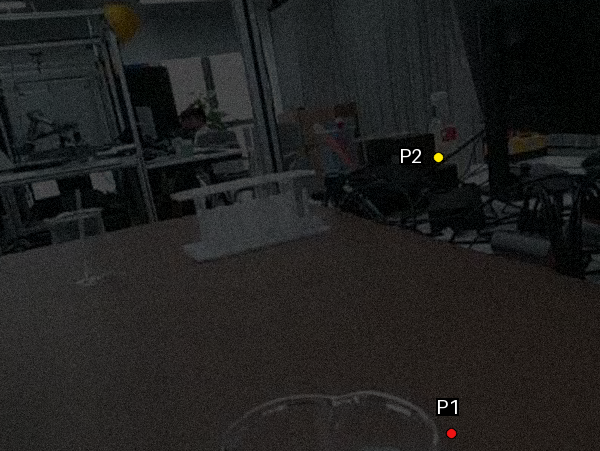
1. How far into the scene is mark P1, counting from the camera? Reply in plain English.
Measured from the camera, mark P1 is 0.328 m away.
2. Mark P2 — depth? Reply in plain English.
The camera is separated from mark P2 by 1.277 m.
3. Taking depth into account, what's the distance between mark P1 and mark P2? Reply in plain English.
The segment joining mark P1 and mark P2 has a length of 1.011 m.
